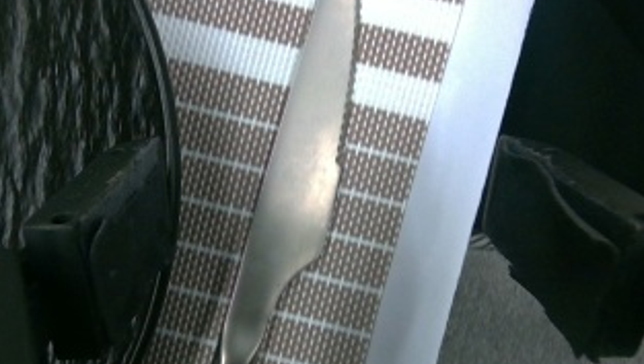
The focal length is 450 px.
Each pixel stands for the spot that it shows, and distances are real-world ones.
Prompt: How distant is point <307, 138> from point <282, 247>?
Response: 3.2 cm

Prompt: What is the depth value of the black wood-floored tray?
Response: can't see any black wood-floored tray

